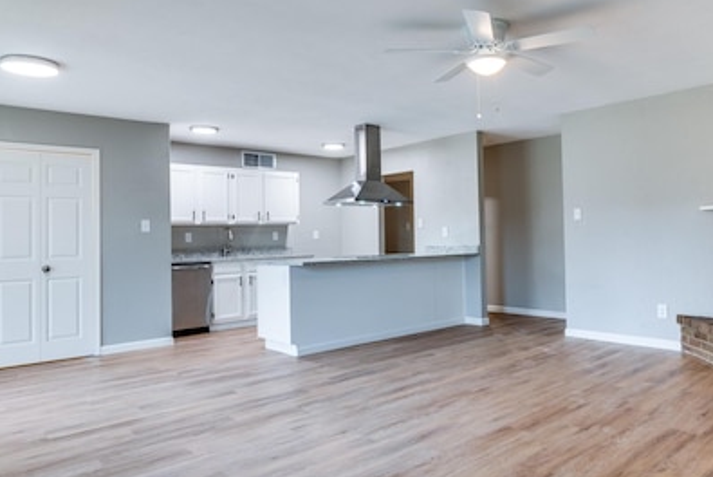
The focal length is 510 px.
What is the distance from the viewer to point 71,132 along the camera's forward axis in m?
5.35

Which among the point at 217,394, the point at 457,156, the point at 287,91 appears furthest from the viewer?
the point at 457,156

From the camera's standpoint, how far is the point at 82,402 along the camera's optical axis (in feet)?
12.6

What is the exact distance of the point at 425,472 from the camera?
2399 millimetres

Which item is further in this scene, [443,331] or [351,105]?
[443,331]

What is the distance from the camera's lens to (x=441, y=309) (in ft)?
20.2

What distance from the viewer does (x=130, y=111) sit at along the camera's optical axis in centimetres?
528

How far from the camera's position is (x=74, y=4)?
9.59 feet

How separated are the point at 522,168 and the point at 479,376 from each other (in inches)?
156

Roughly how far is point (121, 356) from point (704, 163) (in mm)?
5866

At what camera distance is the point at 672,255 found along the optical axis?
180 inches

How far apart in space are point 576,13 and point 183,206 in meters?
5.31

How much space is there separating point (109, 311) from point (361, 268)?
262 cm

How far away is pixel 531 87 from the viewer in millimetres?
4377

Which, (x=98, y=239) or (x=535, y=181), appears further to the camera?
(x=535, y=181)

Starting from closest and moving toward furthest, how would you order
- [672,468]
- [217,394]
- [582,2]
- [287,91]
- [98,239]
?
1. [672,468]
2. [582,2]
3. [217,394]
4. [287,91]
5. [98,239]

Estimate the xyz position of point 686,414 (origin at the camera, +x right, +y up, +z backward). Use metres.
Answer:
(2.02, -1.07, -2.94)

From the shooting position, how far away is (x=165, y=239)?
231 inches

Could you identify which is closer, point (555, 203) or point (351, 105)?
point (351, 105)

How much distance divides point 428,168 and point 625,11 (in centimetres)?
419

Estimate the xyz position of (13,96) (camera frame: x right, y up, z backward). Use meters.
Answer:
(-2.98, 1.25, -4.78)

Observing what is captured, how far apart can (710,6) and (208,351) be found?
5.09 metres

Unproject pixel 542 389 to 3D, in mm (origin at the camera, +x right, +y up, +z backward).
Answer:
(1345, -1081, -3561)
